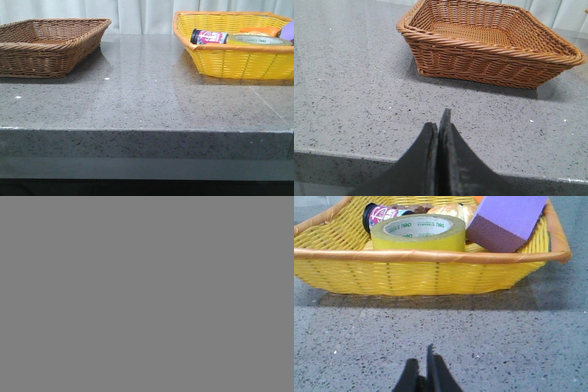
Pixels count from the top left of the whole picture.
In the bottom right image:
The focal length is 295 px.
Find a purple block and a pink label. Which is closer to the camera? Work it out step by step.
Purple block: at (505, 212), depth ≈ 31.4 cm
Pink label: at (386, 212), depth ≈ 44.2 cm
Comparison: 31.4 < 44.2
Answer: purple block
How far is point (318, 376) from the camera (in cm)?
22.4
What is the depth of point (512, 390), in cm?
19.8
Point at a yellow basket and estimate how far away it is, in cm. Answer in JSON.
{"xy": [410, 272], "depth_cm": 28.2}
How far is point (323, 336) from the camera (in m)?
0.267
